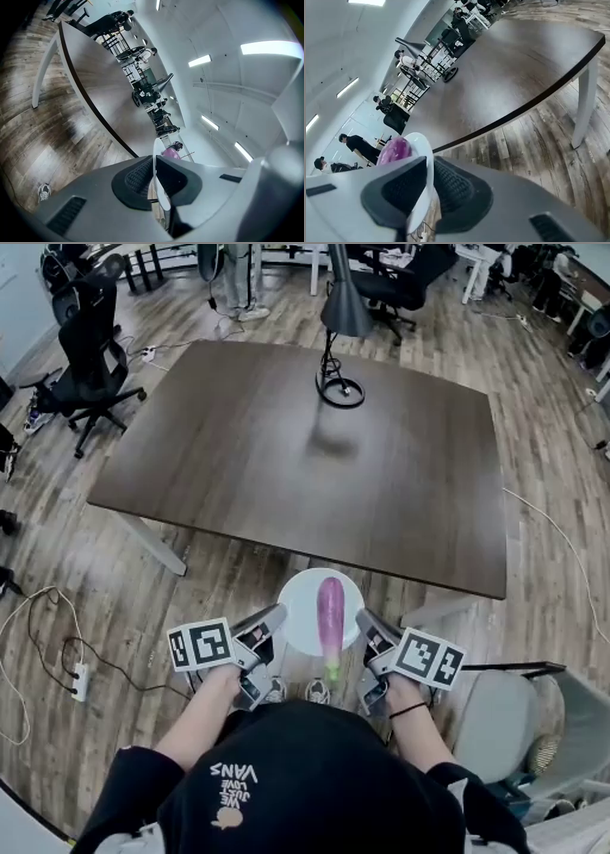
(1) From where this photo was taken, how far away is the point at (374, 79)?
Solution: Maybe 3.828 m.
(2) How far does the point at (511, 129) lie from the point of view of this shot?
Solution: It's about 1.013 m away.
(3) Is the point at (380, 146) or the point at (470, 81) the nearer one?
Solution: It looks like the point at (470, 81) is nearer.
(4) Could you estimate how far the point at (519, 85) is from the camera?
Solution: 0.260 m, roughly.
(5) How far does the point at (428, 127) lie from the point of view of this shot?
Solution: It's 0.550 m away.
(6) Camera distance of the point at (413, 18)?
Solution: That's 2.232 m.
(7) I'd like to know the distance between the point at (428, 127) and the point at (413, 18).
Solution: It's about 4.044 m.
